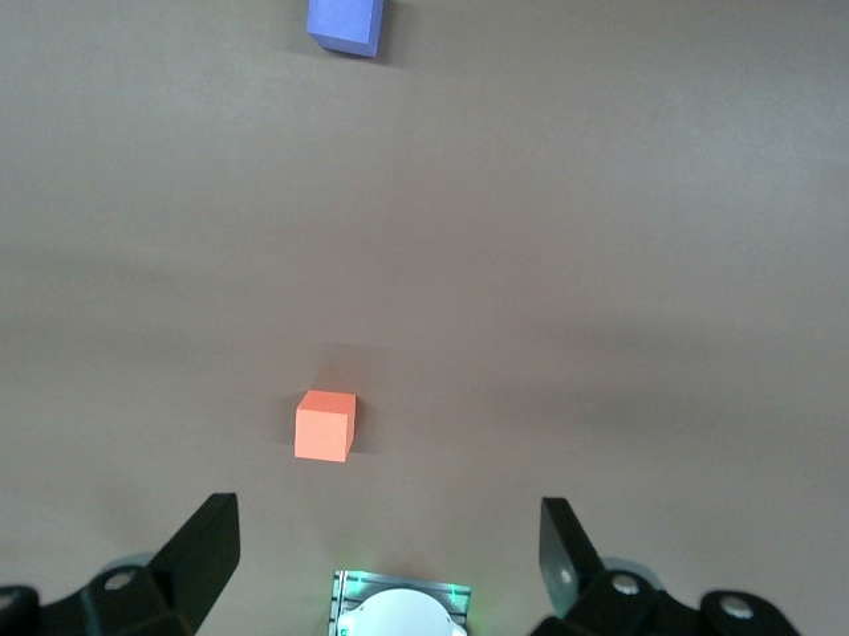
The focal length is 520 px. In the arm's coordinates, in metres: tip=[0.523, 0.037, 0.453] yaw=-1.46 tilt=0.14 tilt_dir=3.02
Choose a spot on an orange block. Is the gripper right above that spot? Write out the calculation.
Orange block: pixel (325, 414)
Going straight down, the gripper lands at: (427, 275)
Offset right in the image: about -0.116 m
Offset up in the image: about -0.151 m
Image right, in the arm's axes = (cos(yaw), sin(yaw)) = (cos(-1.46), sin(-1.46)) = (0.111, -0.994)
Image up, in the arm's axes = (-sin(yaw), cos(yaw)) = (0.994, 0.111)
Move = offset right * image right + offset up * image up = -0.116 * (0.111, -0.994) + (-0.151) * (0.994, 0.111) = (-0.163, 0.099) m
Target = tip + move = (0.523, 0.037) + (-0.163, 0.099) = (0.360, 0.136) m
Distance to move = sqrt((-0.163)^2 + 0.099^2) = 0.191 m
Lined up (within 0.02 m)? 0.191 >= 0.02, so no
